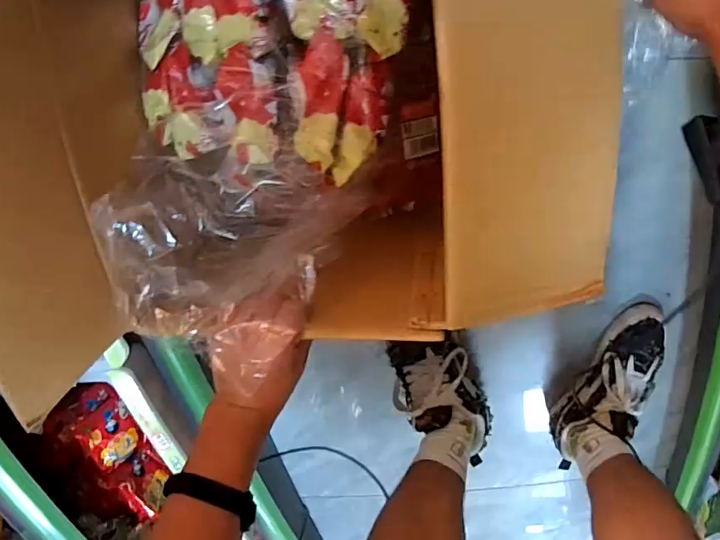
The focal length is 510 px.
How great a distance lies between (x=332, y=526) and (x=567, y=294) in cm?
92.1

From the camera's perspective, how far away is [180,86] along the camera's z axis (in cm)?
47.9

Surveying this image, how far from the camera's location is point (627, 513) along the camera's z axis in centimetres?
45.5

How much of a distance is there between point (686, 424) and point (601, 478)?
0.364 meters

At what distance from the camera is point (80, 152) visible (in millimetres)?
408

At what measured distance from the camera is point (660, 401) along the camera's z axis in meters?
0.762

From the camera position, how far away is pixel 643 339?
676 millimetres

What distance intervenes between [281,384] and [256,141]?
0.231m

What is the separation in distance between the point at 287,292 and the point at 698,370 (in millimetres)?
712

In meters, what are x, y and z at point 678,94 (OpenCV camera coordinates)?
(0.398, -0.233, 0.527)

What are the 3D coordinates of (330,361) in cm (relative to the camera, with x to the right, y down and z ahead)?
(-10.4, 31.7, 175.5)

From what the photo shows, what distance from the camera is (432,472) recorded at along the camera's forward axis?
2.034 ft

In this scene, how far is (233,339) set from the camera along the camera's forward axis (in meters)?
0.387

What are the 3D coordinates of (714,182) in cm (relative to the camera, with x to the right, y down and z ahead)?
(26.9, -7.5, 31.8)

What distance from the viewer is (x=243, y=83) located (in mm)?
450

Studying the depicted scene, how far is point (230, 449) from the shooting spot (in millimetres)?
410
